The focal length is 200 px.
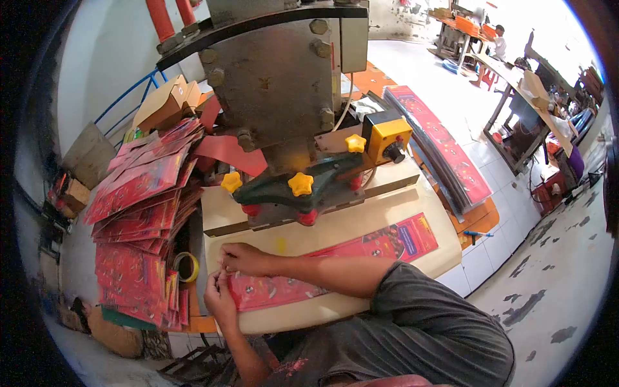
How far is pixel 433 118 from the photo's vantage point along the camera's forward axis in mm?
600

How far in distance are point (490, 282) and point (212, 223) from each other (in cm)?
180.6

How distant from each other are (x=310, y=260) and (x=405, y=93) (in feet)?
2.33

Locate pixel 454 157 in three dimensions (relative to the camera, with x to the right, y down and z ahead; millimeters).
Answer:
(432, -97, 508)

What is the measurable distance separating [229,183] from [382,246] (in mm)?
371

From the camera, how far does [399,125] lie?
319 millimetres

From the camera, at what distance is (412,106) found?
0.64 m

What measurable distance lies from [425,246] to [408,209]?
11.2 cm

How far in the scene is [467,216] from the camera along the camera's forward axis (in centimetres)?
46.8

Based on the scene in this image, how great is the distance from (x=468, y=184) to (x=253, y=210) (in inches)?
22.67

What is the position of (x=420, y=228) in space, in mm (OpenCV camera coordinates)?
(271, 104, 461)

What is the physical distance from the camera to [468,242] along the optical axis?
436mm

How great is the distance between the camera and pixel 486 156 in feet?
5.46

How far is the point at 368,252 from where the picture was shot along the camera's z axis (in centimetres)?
45.3

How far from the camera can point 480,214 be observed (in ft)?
1.51

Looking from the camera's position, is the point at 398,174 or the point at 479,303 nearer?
the point at 398,174

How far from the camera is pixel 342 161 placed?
14.09 inches

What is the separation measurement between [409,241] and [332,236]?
0.653ft

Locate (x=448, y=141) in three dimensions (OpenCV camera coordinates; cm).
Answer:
(43.6, -15.6, 54.2)
